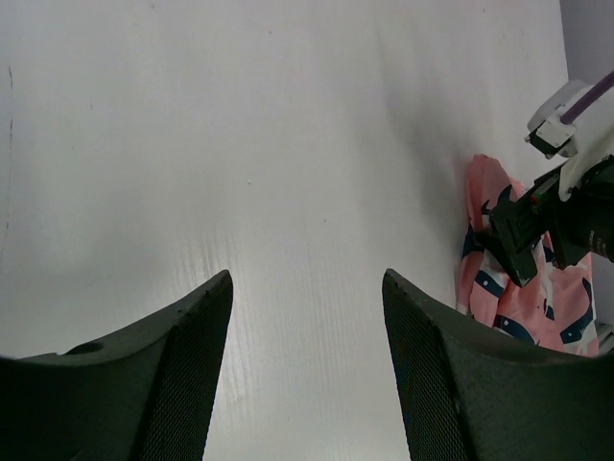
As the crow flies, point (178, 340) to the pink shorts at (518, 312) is 0.421 m.
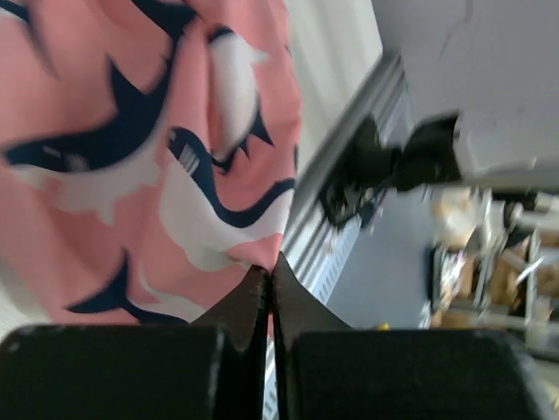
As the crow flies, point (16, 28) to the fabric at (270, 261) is 0.182 m.
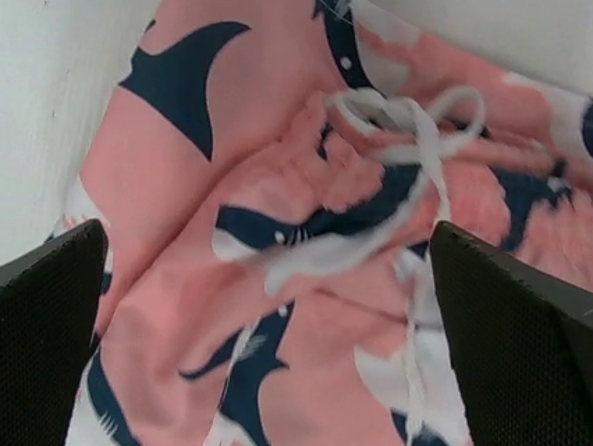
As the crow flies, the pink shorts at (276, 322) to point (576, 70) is 0.165 m.
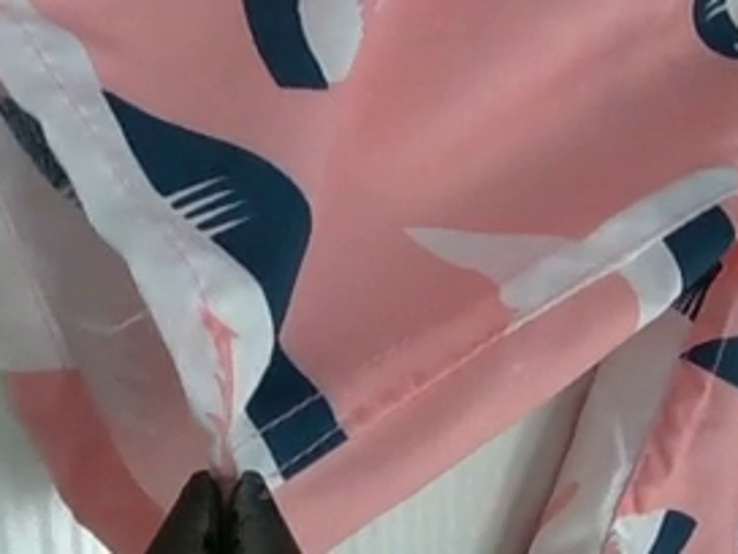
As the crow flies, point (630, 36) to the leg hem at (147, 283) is 0.123 m.
